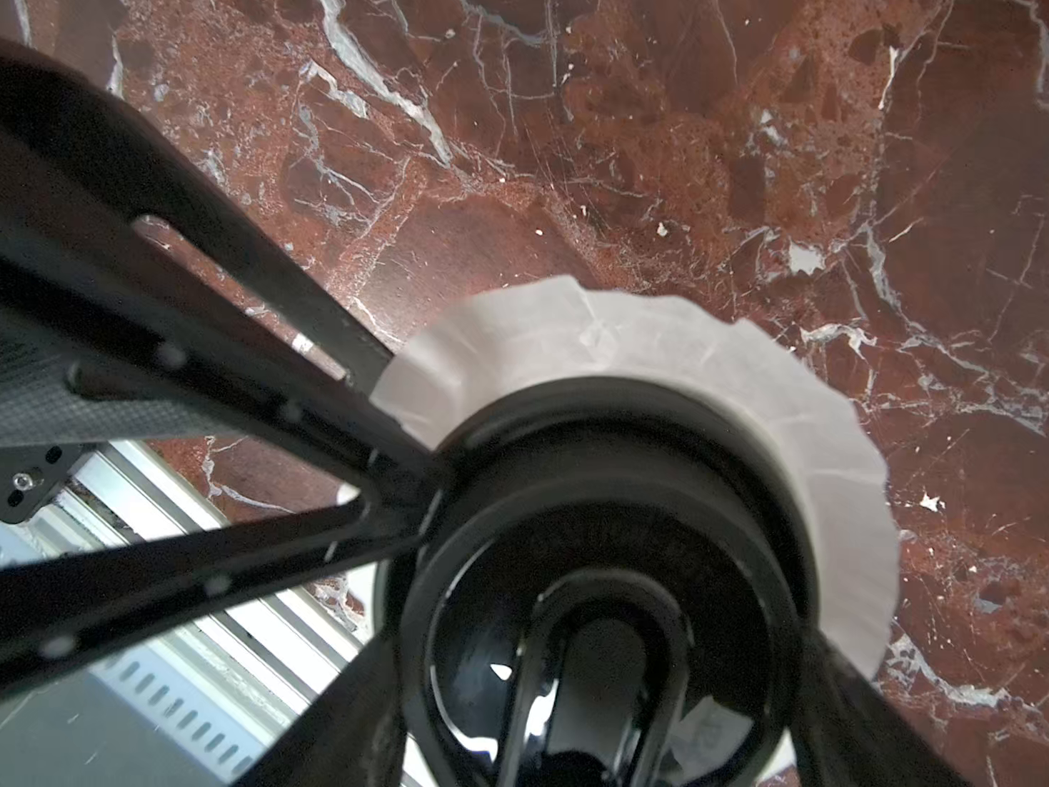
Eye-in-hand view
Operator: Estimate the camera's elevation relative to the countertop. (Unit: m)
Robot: About 0.262 m.
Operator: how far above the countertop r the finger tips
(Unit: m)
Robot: About 0.178 m.
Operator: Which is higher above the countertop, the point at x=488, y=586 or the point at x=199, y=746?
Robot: The point at x=488, y=586.
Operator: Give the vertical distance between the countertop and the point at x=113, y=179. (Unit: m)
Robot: About 0.169 m.
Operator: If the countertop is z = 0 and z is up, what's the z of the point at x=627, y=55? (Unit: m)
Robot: About 0.000 m.
